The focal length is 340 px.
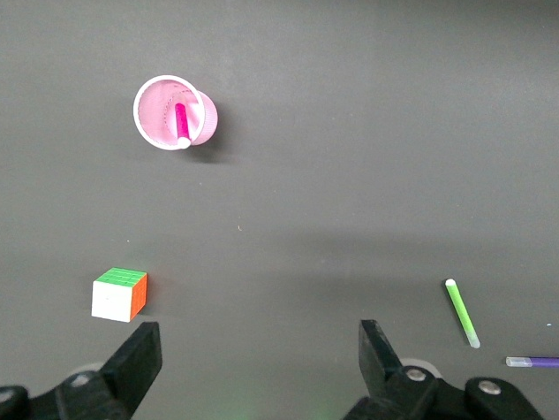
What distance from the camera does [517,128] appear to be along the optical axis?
0.505 m

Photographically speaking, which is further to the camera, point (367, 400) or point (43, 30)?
point (43, 30)

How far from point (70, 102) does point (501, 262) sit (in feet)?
2.381

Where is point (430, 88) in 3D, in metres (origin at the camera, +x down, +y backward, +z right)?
(-0.178, -0.500, 0.222)

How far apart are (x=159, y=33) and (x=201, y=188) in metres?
0.234

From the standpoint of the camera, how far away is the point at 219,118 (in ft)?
1.710

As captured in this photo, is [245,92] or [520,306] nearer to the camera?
[245,92]

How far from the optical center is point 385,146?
20.43 inches

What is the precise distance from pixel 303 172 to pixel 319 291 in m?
0.199

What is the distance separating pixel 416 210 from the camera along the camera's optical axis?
0.537 metres

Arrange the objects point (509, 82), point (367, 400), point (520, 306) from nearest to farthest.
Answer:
1. point (367, 400)
2. point (509, 82)
3. point (520, 306)

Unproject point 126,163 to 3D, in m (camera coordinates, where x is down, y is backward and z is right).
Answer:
(-0.074, -0.541, -0.241)

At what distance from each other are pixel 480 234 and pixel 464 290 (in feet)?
0.318

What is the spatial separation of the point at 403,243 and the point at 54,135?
578 mm

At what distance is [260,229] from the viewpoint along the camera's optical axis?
21.79 inches

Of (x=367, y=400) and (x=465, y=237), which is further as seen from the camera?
(x=465, y=237)

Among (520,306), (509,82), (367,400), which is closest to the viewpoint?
(367,400)

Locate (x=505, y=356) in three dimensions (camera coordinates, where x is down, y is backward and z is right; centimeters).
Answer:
(25.4, -58.1, 39.2)

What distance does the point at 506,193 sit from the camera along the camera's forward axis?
0.525 meters

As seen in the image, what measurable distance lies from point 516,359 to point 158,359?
65.3 centimetres

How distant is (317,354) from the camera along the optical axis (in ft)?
1.952

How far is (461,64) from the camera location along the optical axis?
19.34 inches

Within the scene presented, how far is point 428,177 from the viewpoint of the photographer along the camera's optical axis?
1.724 ft
